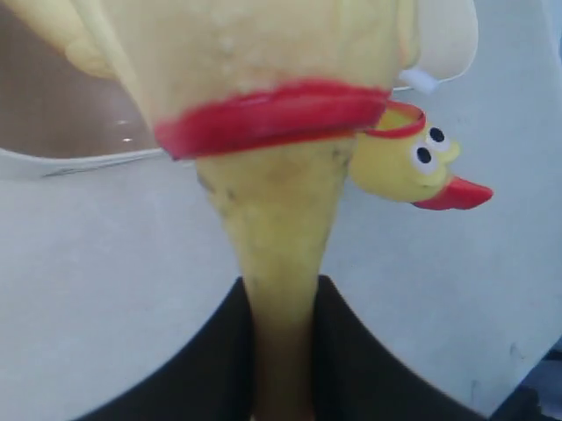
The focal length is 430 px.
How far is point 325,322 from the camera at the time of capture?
90 millimetres

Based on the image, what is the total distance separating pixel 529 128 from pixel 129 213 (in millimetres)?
626

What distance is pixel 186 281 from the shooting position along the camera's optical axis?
1.117 feet

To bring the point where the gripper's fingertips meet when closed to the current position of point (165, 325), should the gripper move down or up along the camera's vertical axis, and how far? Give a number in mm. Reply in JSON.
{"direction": "down", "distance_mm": 70}

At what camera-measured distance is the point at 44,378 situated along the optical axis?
0.279 meters

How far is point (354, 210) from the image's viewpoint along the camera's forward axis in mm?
453

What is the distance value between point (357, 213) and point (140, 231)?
228 mm

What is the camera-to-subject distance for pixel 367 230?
1.512 feet

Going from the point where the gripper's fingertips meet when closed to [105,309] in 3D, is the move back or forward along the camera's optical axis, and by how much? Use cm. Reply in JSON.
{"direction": "forward", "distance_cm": 18.5}

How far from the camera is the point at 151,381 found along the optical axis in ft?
0.227

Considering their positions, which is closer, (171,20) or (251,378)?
(171,20)

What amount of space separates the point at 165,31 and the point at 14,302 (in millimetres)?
269

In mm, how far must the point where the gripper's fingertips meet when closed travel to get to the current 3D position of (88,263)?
227

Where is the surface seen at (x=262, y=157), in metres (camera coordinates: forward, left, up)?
(0.079, 0.003, 0.006)

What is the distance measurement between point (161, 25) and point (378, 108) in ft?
0.137

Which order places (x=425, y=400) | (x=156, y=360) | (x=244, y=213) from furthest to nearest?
(x=156, y=360) → (x=244, y=213) → (x=425, y=400)

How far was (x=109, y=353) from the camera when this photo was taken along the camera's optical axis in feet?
0.993

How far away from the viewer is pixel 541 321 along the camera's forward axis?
63.3cm

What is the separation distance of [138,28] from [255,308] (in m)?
0.061

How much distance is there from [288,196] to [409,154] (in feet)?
0.334

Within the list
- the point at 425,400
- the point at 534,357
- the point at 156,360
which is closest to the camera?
the point at 425,400

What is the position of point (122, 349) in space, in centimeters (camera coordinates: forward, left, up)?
(30.8, 11.1, -11.2)

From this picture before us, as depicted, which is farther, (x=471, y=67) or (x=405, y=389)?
(x=471, y=67)

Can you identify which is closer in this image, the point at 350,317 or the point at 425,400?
the point at 425,400

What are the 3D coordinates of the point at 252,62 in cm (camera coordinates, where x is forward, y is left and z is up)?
(7.2, 0.5, 2.1)

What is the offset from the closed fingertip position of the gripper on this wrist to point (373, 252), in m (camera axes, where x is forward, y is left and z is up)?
(0.342, -0.098, -0.033)

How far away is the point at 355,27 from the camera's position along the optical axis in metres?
0.073
